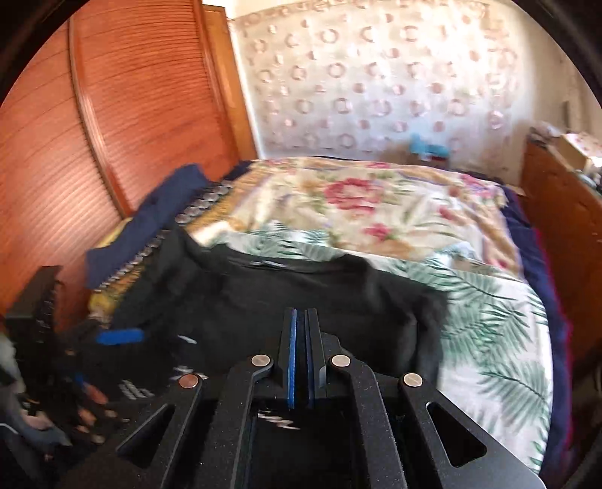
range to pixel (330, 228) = 765 millimeters
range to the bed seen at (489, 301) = 201 millimeters
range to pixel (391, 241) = 682 millimeters
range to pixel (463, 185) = 870 millimeters
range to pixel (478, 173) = 1315 millimeters
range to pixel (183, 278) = 294 millimeters
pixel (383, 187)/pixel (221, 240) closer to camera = Pixel (221, 240)
